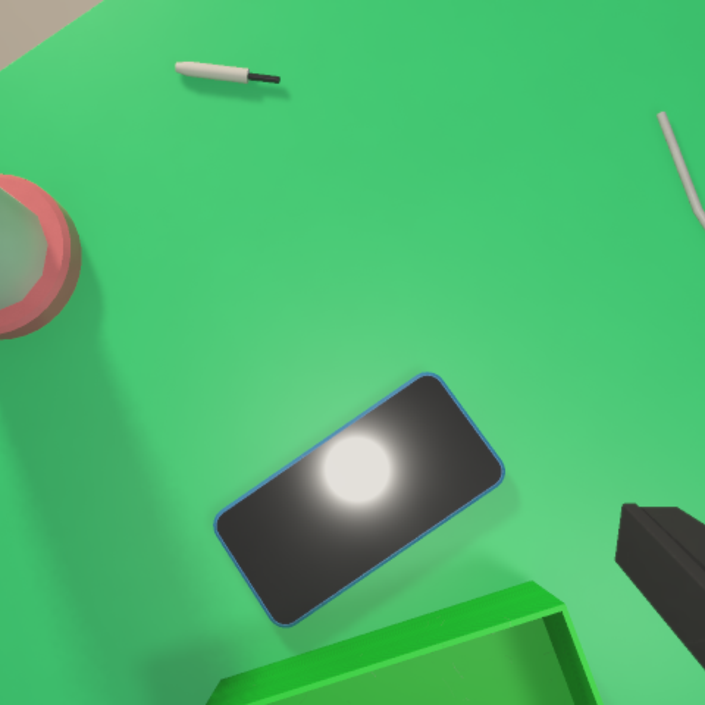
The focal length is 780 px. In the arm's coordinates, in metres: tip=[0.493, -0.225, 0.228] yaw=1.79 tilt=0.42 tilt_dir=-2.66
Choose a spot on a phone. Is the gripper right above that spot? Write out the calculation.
Phone: pixel (357, 498)
Going straight down, the gripper lands at: (339, 479)
Gap right in the picture ≈ 0.009 m
Gap up in the picture ≈ -0.010 m
Picture right, in the arm's axes = (cos(yaw), sin(yaw)) = (cos(1.79), sin(1.79)) = (-0.217, 0.976)
Picture up, in the arm's axes = (-sin(yaw), cos(yaw)) = (-0.976, -0.217)
Move = gap right * picture right + gap up * picture up = 0.009 * (-0.217, 0.976) + (-0.010) * (-0.976, -0.217) = (0.008, 0.011) m
Goal = tip + move = (0.493, -0.225) + (0.008, 0.011) = (0.501, -0.214) m
Distance to move = sqrt(0.008^2 + 0.011^2) = 0.014 m
Lined up (within 0.02 m)? 0.014 < 0.02, so yes
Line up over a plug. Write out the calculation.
Plug: pixel (222, 72)
Going straight down, the gripper lands at: (339, 479)
Gap right in the picture ≈ -0.061 m
Gap up in the picture ≈ 0.223 m
Picture right, in the arm's axes = (cos(yaw), sin(yaw)) = (cos(1.79), sin(1.79)) = (-0.217, 0.976)
Picture up, in the arm's axes = (-sin(yaw), cos(yaw)) = (-0.976, -0.217)
Move = gap right * picture right + gap up * picture up = -0.061 * (-0.217, 0.976) + 0.223 * (-0.976, -0.217) = (-0.204, -0.108) m
Goal = tip + move = (0.493, -0.225) + (-0.204, -0.108) = (0.289, -0.333) m
Distance to move = sqrt((-0.204)^2 + (-0.108)^2) = 0.231 m
Lined up already (within 0.02 m)? 0.231 >= 0.02, so no
